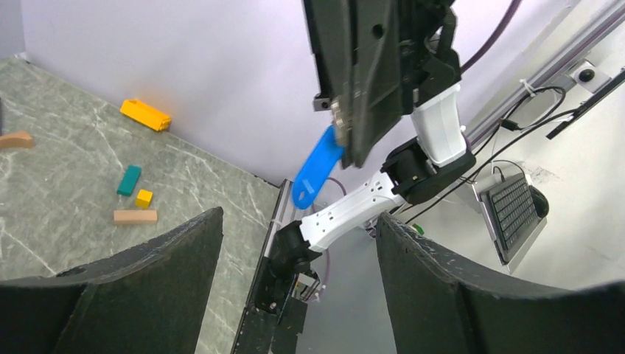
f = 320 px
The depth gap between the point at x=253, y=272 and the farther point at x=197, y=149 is 6.0 inches.
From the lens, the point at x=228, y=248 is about 27.0 inches away.
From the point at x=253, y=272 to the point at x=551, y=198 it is 39.8 inches.
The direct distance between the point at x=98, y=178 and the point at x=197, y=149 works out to 9.7 inches.
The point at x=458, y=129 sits 17.6 inches from the camera.
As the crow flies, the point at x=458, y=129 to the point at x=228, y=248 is 19.9 inches.
